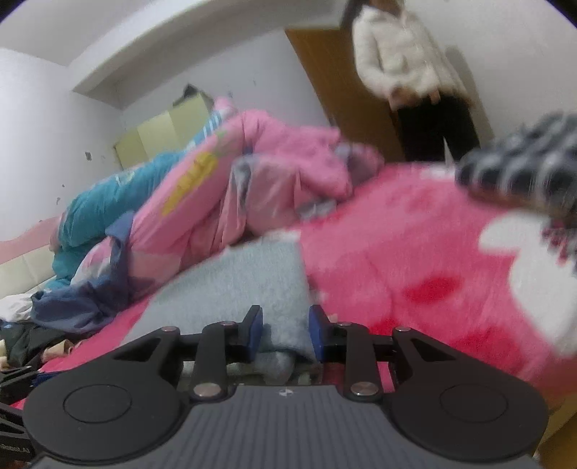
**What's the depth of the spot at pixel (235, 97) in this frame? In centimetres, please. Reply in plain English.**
The spot at pixel (235, 97) appears at a camera distance of 253.7 centimetres.

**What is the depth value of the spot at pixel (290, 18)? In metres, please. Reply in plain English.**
From the lens, the spot at pixel (290, 18) is about 2.220 metres away.

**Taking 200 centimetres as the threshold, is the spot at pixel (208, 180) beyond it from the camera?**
No.

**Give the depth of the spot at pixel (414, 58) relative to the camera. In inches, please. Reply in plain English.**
Looking through the camera, the spot at pixel (414, 58) is about 35.0 inches away.

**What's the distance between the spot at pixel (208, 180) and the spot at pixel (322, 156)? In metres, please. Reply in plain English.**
The Euclidean distance from the spot at pixel (208, 180) to the spot at pixel (322, 156) measures 0.356 metres.

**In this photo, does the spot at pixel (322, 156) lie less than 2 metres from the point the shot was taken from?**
Yes.

